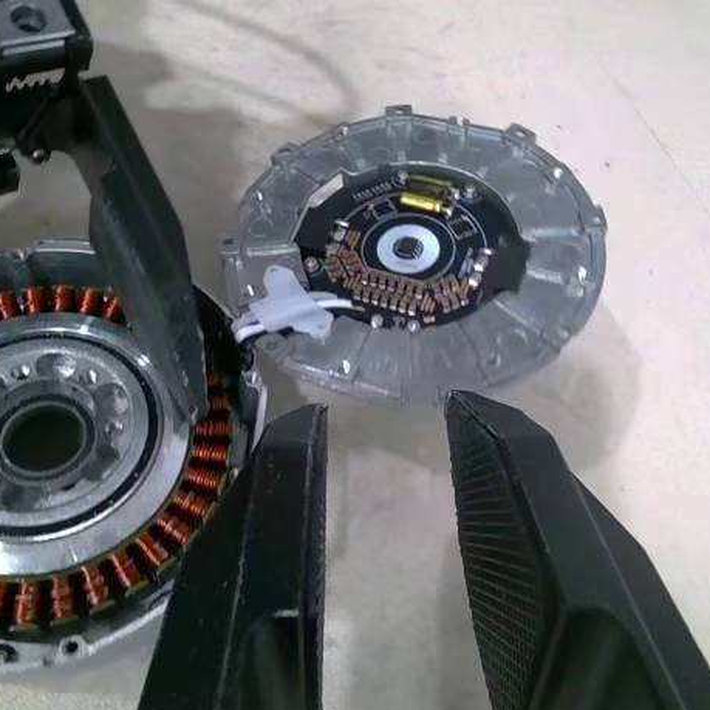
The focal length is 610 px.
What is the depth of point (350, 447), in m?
0.155
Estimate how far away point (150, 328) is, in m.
0.133
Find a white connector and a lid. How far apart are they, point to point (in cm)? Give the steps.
White connector: at (283, 307), depth: about 14.0 cm
Lid: at (423, 256), depth: about 15.0 cm
Difference across the image: about 3.6 cm
Depth difference = 15.0 - 14.0 = 1.0 cm
Total distance = sqrt(difference across the image^2 + depth difference^2) = sqrt(3.6^2 + 1.0^2) = 3.7 cm
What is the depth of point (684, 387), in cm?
18.2
